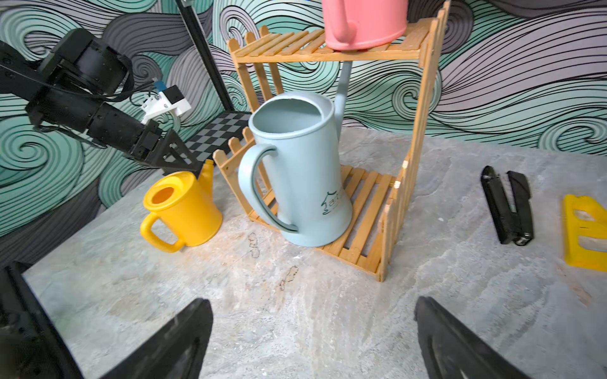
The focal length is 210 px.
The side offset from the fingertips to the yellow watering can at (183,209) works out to 23.8 cm to the left.
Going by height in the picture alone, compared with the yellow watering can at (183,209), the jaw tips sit lower.
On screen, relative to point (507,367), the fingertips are higher.
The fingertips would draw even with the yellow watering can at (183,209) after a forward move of 27.4 cm.
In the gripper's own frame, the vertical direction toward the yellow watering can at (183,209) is down.
